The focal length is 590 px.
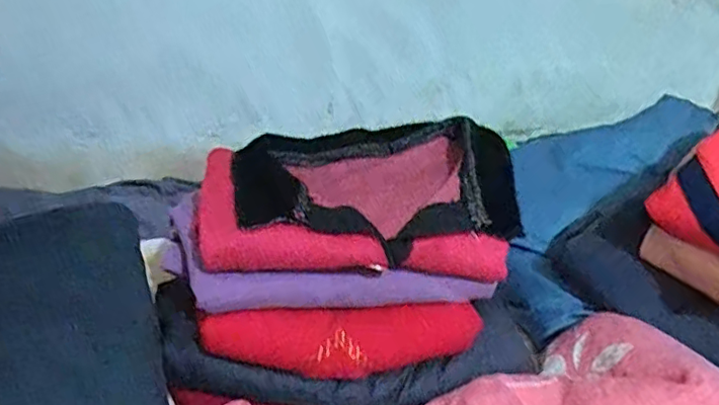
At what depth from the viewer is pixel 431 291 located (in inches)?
22.71

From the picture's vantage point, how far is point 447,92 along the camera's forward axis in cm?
119.9

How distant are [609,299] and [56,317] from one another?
0.579m

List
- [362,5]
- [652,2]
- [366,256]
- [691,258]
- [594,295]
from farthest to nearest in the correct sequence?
[652,2]
[362,5]
[594,295]
[691,258]
[366,256]

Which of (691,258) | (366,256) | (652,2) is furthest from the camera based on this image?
(652,2)

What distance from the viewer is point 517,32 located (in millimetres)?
1155

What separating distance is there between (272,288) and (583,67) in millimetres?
927

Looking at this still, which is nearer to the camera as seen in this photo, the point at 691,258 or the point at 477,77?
the point at 691,258

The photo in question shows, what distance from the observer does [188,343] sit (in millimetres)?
548

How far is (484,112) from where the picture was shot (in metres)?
1.211

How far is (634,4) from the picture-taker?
1177 mm

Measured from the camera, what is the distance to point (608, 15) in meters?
1.170

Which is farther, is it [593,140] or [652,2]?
[652,2]

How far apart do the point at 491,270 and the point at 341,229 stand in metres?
0.156

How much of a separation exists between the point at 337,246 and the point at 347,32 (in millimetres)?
670

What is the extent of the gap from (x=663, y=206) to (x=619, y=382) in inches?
7.80

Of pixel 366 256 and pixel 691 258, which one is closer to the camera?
pixel 366 256

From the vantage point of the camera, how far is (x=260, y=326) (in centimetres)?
54.6

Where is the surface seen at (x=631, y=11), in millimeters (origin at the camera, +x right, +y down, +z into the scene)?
(543, -381, 1179)

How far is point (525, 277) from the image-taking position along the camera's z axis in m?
0.749

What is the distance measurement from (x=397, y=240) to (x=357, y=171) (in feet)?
0.389

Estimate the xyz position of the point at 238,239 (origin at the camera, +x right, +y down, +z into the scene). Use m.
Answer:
(-0.108, 0.033, 0.525)

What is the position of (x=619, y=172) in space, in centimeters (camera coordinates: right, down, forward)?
(37.7, -4.3, 85.7)
